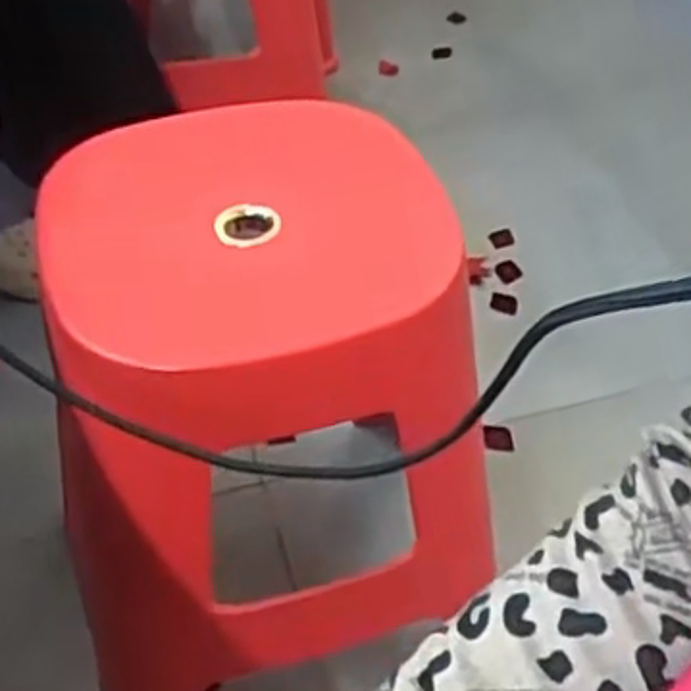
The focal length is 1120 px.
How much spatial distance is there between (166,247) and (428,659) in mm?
458

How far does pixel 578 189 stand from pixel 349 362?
1178mm

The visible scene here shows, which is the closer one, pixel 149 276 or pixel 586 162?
pixel 149 276

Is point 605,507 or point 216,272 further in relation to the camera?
point 216,272

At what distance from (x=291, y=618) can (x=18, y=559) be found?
1.391 ft

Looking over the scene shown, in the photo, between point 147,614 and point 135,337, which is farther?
point 147,614

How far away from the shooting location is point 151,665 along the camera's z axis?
0.995 m

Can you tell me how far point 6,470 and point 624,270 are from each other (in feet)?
3.333

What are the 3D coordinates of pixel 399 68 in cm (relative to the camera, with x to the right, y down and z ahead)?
(9.0, -46.7, 185.6)

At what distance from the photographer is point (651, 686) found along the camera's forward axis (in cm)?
33.7

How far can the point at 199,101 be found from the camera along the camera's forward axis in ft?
4.754

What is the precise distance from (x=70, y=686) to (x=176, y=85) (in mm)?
738

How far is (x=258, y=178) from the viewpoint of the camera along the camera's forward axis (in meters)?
0.835

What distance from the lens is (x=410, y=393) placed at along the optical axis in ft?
2.508

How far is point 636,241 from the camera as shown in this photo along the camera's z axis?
71.93 inches

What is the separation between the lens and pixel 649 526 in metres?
0.350

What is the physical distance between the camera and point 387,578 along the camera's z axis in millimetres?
873

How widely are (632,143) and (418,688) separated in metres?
1.649

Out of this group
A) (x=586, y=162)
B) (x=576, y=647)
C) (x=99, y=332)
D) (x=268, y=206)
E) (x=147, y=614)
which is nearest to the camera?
(x=576, y=647)

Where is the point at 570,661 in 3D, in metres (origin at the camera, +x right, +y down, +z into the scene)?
(0.067, 0.093, 0.341)

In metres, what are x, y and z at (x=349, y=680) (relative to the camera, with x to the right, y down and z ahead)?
(0.005, 0.298, 1.045)

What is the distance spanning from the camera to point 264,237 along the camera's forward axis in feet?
2.658

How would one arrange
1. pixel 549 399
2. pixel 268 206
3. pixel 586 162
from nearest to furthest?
pixel 268 206 < pixel 549 399 < pixel 586 162
